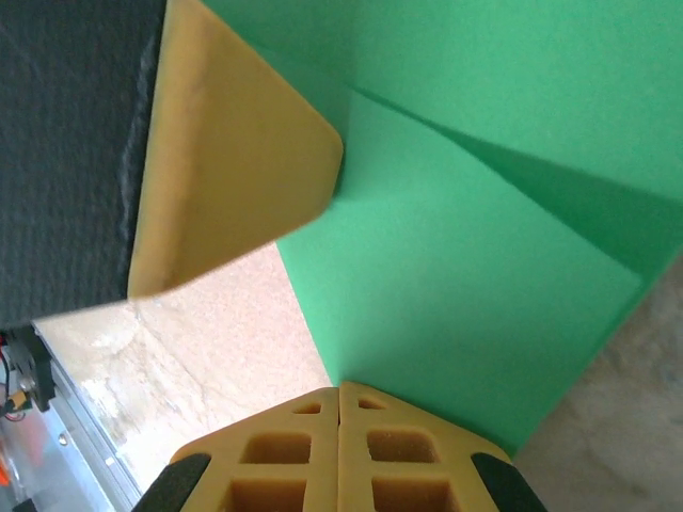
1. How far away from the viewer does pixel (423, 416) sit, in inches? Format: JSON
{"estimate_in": 3.0}
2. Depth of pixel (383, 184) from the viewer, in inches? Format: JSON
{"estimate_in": 2.8}
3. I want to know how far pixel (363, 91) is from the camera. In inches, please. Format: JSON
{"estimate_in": 2.8}
